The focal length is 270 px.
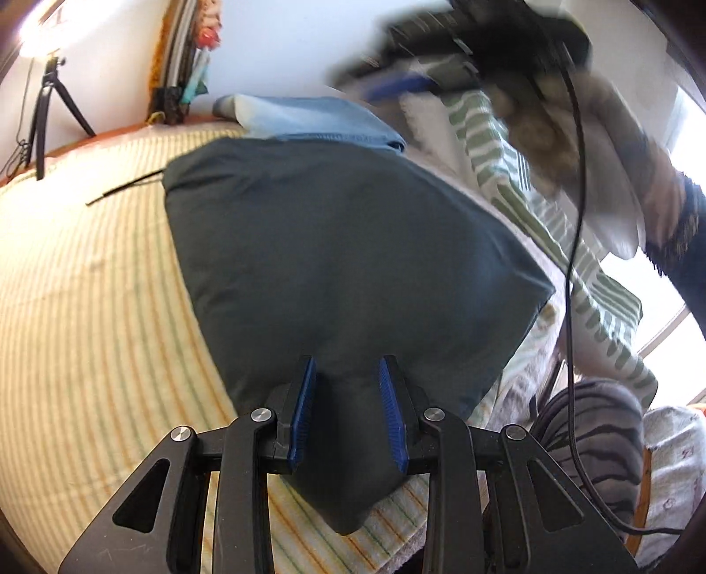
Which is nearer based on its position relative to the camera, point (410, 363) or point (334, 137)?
point (410, 363)

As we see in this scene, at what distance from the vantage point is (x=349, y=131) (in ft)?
1.043

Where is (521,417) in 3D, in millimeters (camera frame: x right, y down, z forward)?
(126, 92, 155)

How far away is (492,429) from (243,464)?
0.511 ft

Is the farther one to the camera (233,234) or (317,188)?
(317,188)

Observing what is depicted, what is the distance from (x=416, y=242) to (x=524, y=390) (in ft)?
0.474

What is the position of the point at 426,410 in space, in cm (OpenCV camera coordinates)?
(2.3, 3.6, 7.5)

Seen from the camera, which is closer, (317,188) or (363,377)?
(363,377)

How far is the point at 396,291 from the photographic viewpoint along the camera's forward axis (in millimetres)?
148

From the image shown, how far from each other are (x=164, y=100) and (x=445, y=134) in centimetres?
56.0

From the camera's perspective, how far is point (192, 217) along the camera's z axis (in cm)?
15.4

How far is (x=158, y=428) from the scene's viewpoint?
3.57 inches

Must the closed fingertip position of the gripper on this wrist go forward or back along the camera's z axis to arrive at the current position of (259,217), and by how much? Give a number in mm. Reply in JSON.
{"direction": "forward", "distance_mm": 31}

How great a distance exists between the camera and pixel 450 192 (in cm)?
22.0

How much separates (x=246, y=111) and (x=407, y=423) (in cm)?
37.1

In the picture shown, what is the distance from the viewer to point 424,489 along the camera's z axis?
0.106 m

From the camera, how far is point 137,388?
0.098 m

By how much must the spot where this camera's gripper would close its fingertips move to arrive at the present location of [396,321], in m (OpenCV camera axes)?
(0.024, -0.020, 0.007)

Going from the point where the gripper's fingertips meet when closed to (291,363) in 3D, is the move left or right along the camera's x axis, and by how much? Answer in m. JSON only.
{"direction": "left", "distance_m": 0.026}

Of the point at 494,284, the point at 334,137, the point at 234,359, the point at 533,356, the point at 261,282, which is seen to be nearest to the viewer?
the point at 234,359

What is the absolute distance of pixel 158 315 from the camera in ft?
0.417

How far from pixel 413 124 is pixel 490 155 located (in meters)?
0.193

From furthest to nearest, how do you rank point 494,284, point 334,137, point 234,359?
point 334,137 > point 494,284 > point 234,359

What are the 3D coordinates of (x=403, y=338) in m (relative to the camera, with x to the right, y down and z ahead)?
(0.027, 0.024, 0.133)

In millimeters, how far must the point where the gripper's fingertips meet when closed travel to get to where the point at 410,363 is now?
30

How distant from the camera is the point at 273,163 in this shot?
201 millimetres

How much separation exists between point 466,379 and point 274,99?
1.541 ft
